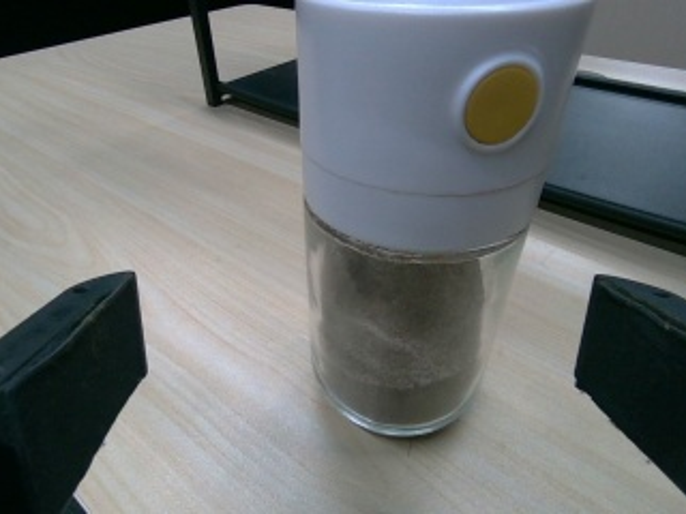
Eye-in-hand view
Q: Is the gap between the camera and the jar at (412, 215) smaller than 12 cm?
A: Yes
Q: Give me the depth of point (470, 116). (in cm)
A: 8.0 cm
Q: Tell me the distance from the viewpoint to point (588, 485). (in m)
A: 0.145 m
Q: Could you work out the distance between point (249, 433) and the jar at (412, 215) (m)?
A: 0.099 m
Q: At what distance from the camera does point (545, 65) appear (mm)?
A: 81 mm
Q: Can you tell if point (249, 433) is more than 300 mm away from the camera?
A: No
